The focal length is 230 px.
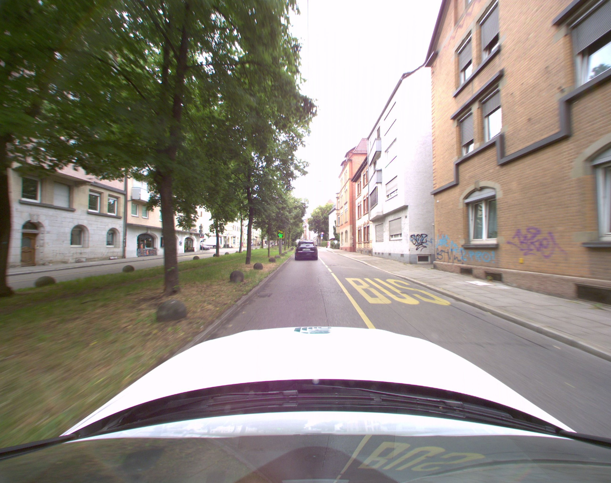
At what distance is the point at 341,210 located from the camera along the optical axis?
1654 inches

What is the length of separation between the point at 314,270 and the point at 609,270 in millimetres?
9709

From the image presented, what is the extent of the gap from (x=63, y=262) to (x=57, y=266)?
222 cm

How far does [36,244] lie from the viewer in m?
15.8

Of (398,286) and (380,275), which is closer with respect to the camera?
(398,286)

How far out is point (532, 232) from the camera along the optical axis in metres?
6.67

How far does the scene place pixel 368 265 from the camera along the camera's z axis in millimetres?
15565

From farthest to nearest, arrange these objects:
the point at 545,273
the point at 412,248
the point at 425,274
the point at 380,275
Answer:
the point at 412,248, the point at 380,275, the point at 425,274, the point at 545,273

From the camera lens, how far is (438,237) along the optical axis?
38.0ft

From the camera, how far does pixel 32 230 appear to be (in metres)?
15.5

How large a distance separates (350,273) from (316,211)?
6919 cm

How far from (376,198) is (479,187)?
11.9 m

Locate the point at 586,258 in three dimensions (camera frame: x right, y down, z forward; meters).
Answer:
(6.49, 0.43, 5.36)

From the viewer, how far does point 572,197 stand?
222 inches

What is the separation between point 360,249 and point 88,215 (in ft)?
88.9

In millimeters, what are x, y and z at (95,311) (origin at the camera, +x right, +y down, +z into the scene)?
(-4160, 1371, 4440)

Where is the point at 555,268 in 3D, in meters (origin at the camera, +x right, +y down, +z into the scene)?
(6.51, 0.74, 6.06)

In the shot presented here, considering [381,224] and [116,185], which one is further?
[116,185]

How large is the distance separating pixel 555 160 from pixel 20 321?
12070 mm

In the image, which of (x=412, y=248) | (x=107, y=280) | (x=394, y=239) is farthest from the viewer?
(x=394, y=239)

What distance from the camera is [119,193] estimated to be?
22.4 m

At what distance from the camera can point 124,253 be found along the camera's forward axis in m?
22.9

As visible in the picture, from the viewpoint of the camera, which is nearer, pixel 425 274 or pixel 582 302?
pixel 582 302
